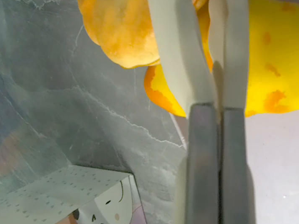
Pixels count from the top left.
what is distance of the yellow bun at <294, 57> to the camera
Approximately 10.9 centimeters

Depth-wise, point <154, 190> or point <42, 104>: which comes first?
Point <154, 190>

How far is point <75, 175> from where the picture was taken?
Approximately 31.3 centimeters

